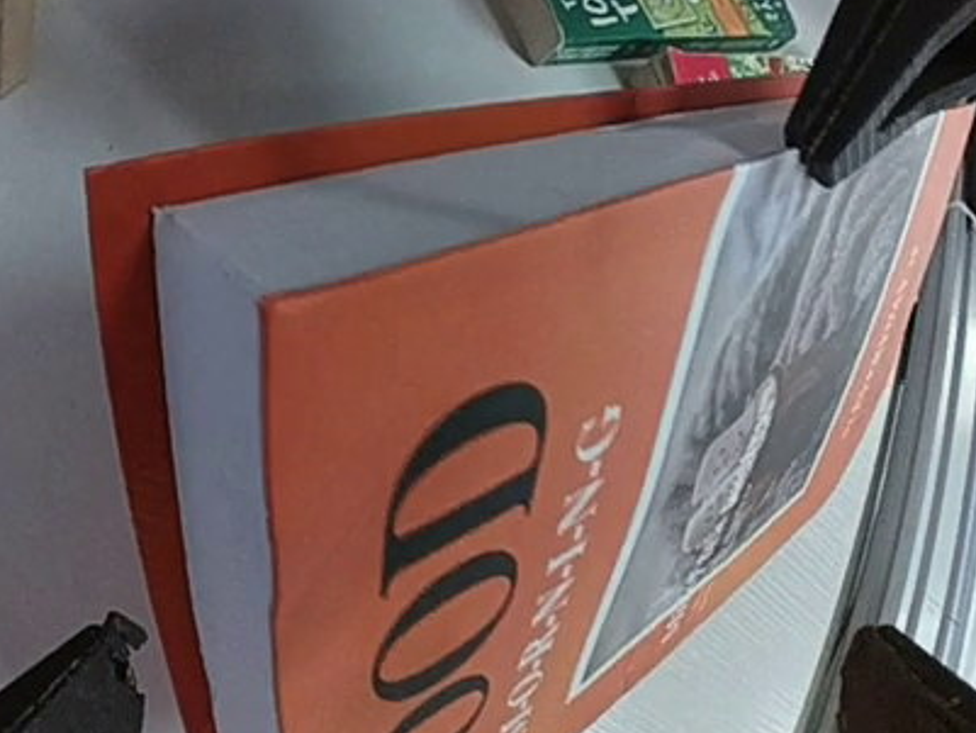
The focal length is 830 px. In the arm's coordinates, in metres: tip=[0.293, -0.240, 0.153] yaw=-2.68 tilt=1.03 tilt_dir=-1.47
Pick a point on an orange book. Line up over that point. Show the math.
Orange book: pixel (483, 388)
Where the gripper would land: (397, 682)
Gap right in the image: about -0.006 m (measured parallel to the ground, though from here the point appears right of the landing spot)
Gap up in the image: about 0.038 m
Image right, in the arm's axes = (cos(yaw), sin(yaw)) = (cos(-2.68), sin(-2.68)) = (-0.895, -0.445)
Image up, in the arm's axes = (-sin(yaw), cos(yaw)) = (0.445, -0.895)
Move = gap right * image right + gap up * image up = -0.006 * (-0.895, -0.445) + 0.038 * (0.445, -0.895) = (0.022, -0.031) m
New position = tip + move = (0.293, -0.240) + (0.022, -0.031) = (0.315, -0.271) m
Length of the move = sqrt(0.022^2 + (-0.031)^2) = 0.038 m
Lined up before moving (within 0.02 m)? 0.038 >= 0.02, so no
